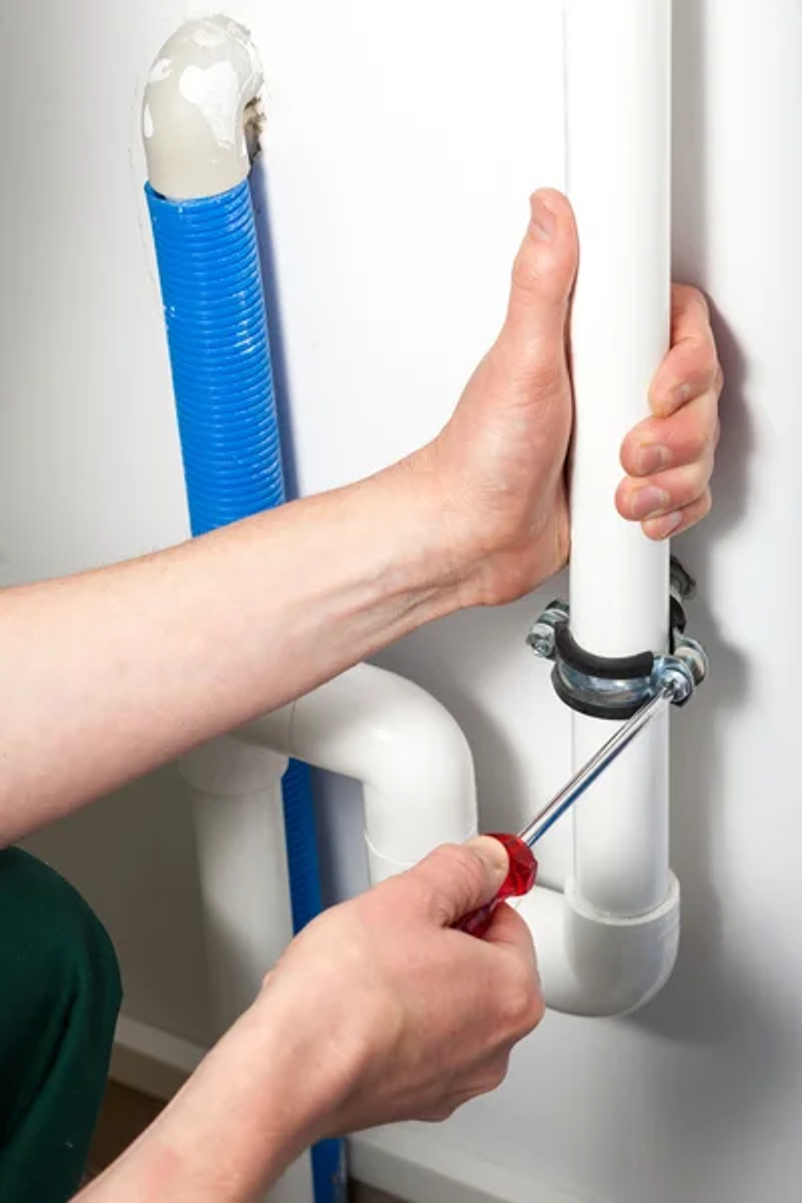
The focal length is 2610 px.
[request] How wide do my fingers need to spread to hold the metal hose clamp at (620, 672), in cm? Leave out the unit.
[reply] 6.7
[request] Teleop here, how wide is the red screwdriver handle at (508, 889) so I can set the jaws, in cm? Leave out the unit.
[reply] 2.5
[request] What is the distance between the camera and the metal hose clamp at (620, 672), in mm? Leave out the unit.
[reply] 1030
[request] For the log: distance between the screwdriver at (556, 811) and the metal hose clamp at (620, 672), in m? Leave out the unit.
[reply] 0.074
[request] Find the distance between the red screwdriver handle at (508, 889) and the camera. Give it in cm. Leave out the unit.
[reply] 96.5
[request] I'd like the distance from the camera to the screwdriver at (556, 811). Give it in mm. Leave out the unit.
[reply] 983
